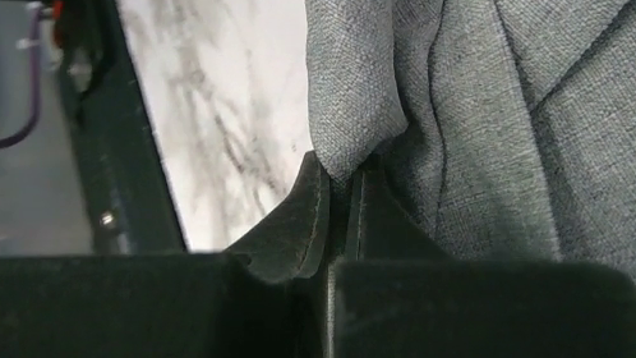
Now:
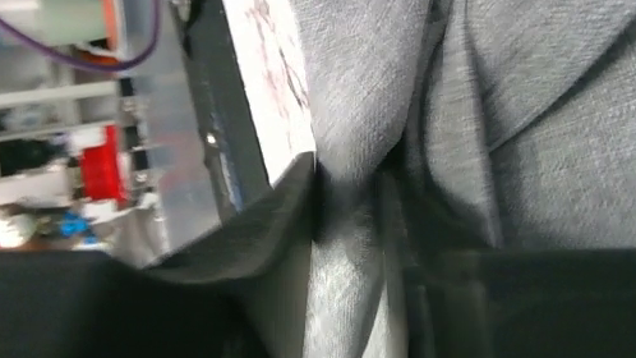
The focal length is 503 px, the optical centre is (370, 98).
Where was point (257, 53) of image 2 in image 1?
[183, 122]
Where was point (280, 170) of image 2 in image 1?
[207, 244]
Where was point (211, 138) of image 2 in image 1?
[107, 218]
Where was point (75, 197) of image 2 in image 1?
out of view
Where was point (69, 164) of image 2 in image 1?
out of view
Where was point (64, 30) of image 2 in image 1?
out of view
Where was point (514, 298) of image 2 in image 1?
on the gripper
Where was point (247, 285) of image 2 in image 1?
on the gripper
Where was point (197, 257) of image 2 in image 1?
on the gripper
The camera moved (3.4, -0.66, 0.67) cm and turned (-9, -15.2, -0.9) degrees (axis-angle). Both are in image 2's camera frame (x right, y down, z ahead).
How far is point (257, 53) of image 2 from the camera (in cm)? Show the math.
Match in image 1: (183, 122)
Lens distortion: small
Without the rotation = (183, 122) rotated by (9, 15.2, 0.9) degrees = (324, 41)
Parallax in x = 324 - 257 = 67 px
Pixels from centre = 324 - 370 = -46 px
Depth = (focal length · move right - pixels from centre · move ahead) / parallax = (503 · 3.4 - (-46) · 0.67) / 67 = (1710.2 - (-30.82)) / 67 = 1741.02 / 67 = 26.0 cm
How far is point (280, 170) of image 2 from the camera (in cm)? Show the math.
Match in image 1: (207, 244)
Lens distortion: small
Without the rotation = (207, 244) rotated by (9, 15.2, 0.9) degrees = (347, 155)
Parallax in x = 347 - 280 = 67 px
Pixels from centre = 347 - 370 = -23 px
Depth = (focal length · move right - pixels from centre · move ahead) / parallax = (503 · 3.4 - (-23) · 0.67) / 67 = (1710.2 - (-15.41)) / 67 = 1725.61 / 67 = 25.8 cm
